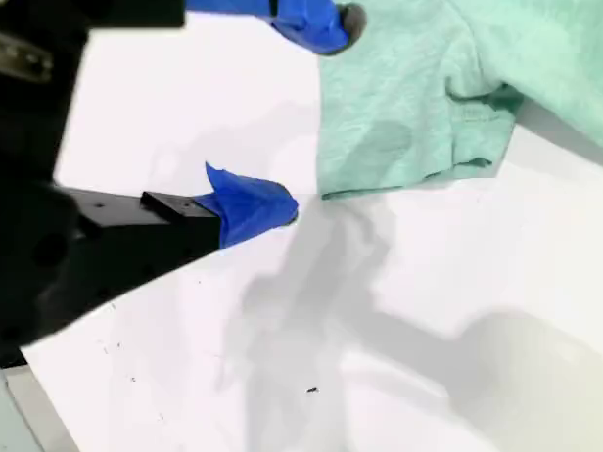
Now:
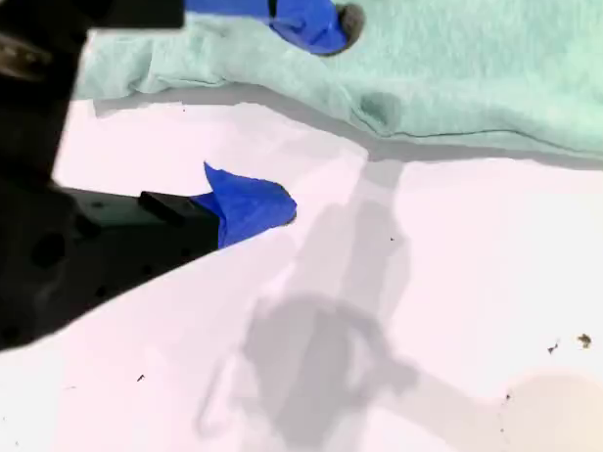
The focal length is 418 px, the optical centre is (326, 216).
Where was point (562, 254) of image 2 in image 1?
out of view
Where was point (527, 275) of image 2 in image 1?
out of view
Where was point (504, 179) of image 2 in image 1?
out of view
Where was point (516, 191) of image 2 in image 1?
out of view
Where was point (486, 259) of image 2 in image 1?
out of view
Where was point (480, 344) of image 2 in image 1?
out of view
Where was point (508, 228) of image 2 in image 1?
out of view
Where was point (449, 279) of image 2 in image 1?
out of view
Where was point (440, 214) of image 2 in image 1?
out of view
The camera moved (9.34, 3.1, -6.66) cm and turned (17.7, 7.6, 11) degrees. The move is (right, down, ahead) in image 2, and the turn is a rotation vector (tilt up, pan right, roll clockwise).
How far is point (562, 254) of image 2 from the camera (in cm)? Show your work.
Same point in image 1: out of view, so can't triangulate
Depth: about 12.9 cm
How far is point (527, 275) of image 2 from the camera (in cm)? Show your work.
Same point in image 1: out of view, so can't triangulate
Depth: about 13.2 cm
